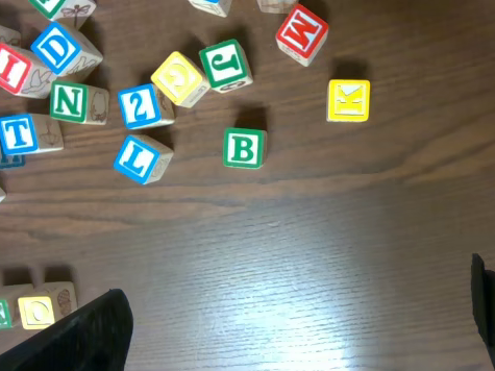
Input: If x were measured leftward from the right edge, which of the yellow block at (349,92) and the image centre would have the higher x, the centre or the object?
Output: the centre
Input: Suppose the yellow block at (349,92) gets carried past the yellow cube at (180,79) to its far side. Would it go right or left across the image?
Output: left
